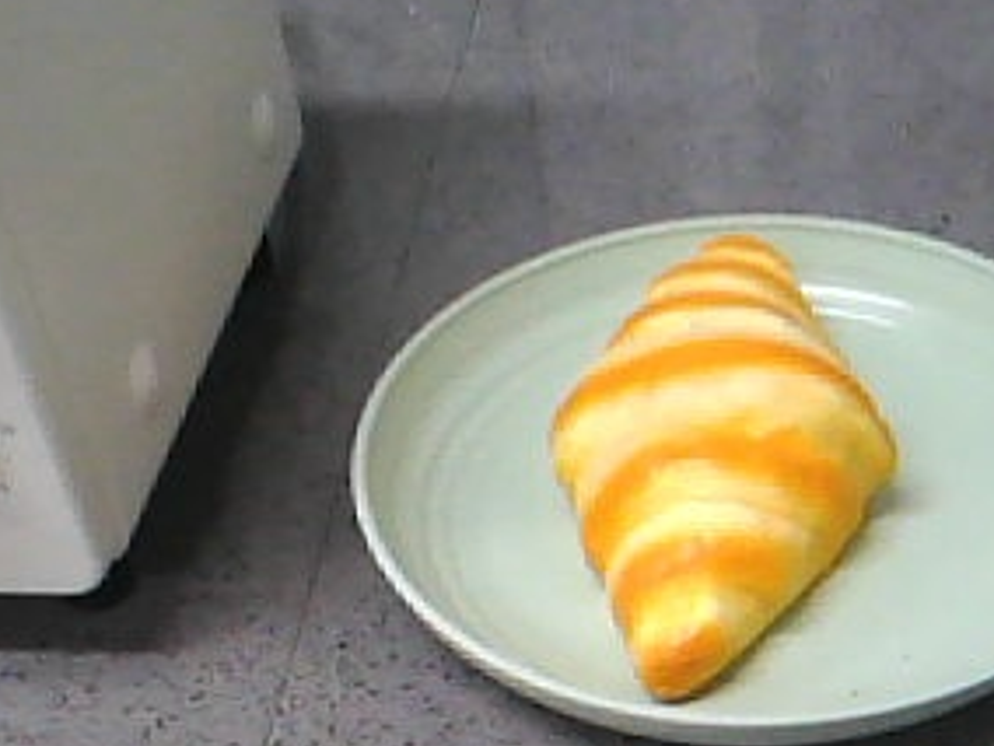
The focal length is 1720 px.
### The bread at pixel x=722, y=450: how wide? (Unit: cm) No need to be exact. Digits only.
7

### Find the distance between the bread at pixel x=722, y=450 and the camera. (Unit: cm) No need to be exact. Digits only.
39

